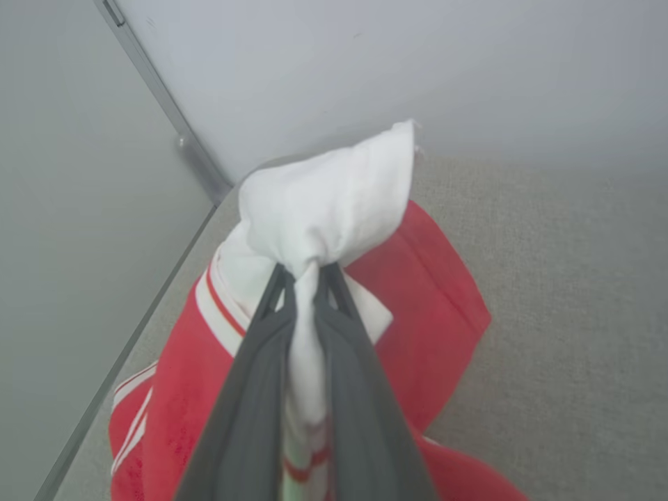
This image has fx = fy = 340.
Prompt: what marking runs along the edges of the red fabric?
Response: white stripes

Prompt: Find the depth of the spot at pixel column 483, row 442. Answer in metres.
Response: Roughly 0.198 m.

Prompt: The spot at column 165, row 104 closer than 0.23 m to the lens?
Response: No.

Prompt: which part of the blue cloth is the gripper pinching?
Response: The cloth isn't blue; the gripper is pinching a white part of a red and white cloth.

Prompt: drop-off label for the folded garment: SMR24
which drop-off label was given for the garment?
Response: The drop-off label given is SMR24.

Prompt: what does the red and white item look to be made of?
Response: It looks like soft woven or knit fabric.

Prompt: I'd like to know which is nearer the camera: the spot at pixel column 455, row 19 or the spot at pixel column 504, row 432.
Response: The spot at pixel column 504, row 432.

